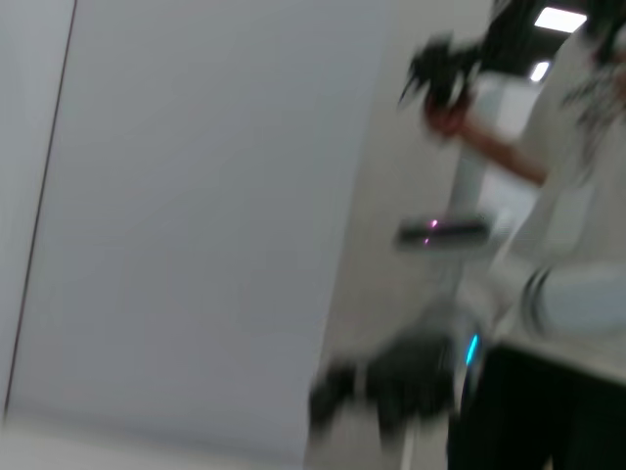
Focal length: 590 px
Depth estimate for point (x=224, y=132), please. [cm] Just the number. 79.5
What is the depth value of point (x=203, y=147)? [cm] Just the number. 79.5
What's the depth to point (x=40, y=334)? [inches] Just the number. 30.8
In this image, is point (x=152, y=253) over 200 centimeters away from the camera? no
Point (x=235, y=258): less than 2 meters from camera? yes
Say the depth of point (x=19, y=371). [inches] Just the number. 30.6
